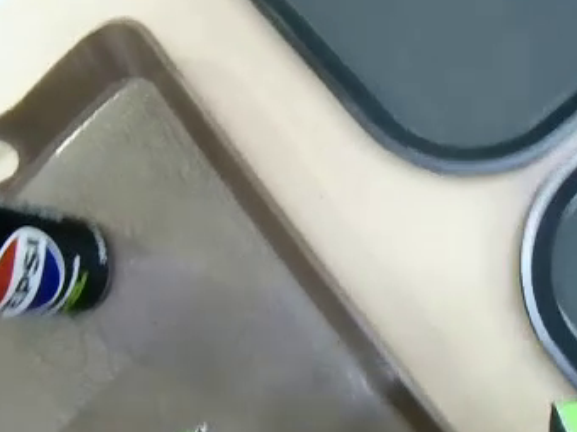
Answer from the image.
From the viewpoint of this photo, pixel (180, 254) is 11.2 in away.
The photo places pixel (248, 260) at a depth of 10.8 in.
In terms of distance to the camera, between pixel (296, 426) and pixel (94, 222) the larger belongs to pixel (94, 222).
